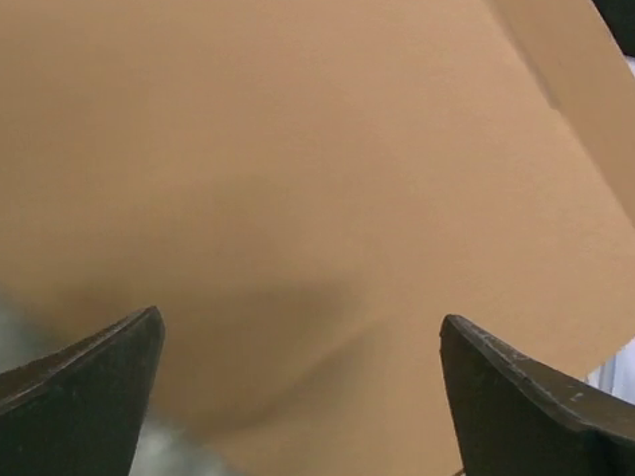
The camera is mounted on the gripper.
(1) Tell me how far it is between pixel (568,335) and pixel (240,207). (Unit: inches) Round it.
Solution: Approximately 6 in.
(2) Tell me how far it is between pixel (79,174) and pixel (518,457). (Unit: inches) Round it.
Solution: Approximately 6 in.
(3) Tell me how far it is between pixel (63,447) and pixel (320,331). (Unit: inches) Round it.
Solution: Approximately 5 in.
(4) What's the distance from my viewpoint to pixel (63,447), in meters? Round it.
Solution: Approximately 0.09 m.
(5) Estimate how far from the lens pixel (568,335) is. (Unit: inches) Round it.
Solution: Approximately 8 in.
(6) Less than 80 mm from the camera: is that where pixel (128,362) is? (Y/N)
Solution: N.
